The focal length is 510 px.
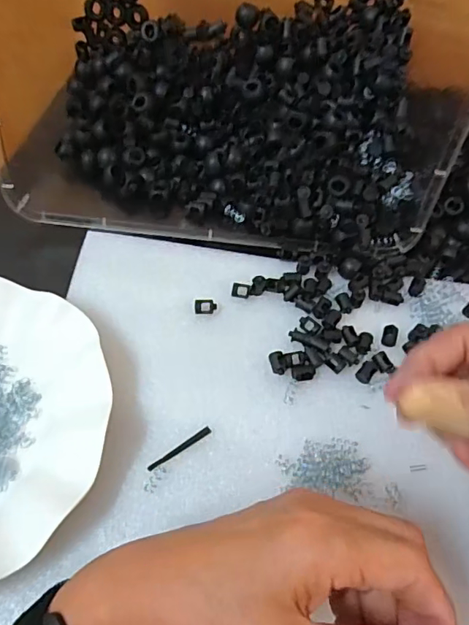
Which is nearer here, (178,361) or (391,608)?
(391,608)

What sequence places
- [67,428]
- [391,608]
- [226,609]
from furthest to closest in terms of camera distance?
[67,428] → [391,608] → [226,609]

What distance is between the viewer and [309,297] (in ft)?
1.144

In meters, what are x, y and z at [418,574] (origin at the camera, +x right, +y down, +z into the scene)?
(0.070, 0.100, 0.191)

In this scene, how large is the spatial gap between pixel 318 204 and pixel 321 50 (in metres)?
0.116

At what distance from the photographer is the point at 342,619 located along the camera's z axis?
23.1 cm

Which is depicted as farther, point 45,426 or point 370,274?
point 370,274

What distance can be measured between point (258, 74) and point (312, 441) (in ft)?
0.918

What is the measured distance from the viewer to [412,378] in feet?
0.787

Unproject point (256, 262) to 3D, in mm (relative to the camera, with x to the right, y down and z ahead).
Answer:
(15, -36, 368)

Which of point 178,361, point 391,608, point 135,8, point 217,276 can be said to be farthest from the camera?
point 135,8

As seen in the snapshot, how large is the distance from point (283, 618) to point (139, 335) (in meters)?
0.195

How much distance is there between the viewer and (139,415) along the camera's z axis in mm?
299

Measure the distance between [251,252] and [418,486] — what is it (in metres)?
0.189

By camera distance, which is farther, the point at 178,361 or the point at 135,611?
the point at 178,361

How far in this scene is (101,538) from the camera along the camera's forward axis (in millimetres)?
267

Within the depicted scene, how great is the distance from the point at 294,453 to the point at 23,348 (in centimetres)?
18.0

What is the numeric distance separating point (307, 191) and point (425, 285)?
10.8 centimetres

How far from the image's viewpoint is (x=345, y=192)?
0.358 m

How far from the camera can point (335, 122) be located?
36.6cm

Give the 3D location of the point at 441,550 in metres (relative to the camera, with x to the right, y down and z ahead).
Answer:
(0.114, 0.131, 0.279)

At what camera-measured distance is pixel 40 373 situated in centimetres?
30.6

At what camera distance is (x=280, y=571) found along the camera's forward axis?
7.17 inches
